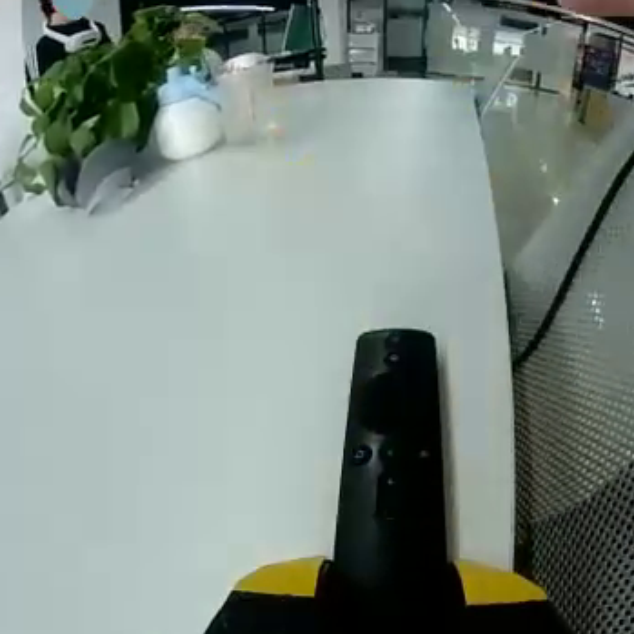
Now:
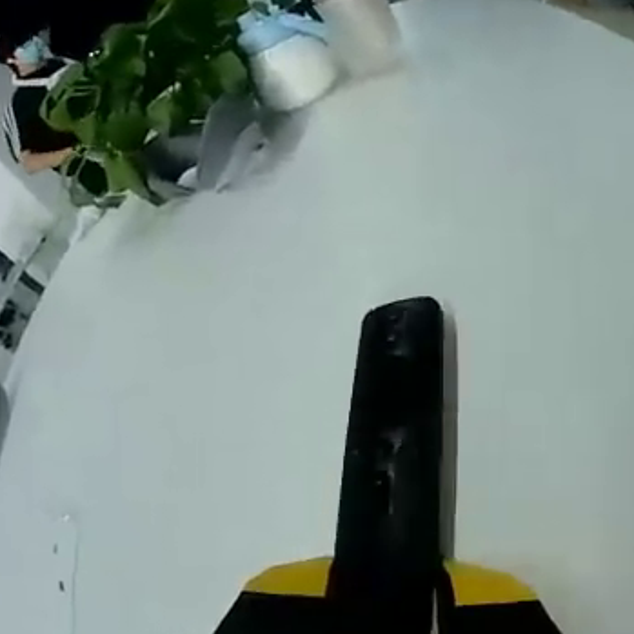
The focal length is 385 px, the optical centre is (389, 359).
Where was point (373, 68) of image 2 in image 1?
[240, 140]
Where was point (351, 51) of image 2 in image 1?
[230, 122]
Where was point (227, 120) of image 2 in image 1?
[103, 162]
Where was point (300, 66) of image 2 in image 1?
[192, 124]
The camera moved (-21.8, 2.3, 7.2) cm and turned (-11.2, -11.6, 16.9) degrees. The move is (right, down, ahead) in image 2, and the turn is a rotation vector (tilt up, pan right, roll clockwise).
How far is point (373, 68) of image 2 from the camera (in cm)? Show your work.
Match in image 1: (240, 140)
Lens distortion: too large to triangulate
Estimated depth ≈ 42.1 cm
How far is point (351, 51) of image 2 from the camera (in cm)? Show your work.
Match in image 1: (230, 122)
Lens distortion: too large to triangulate
Estimated depth ≈ 40.5 cm
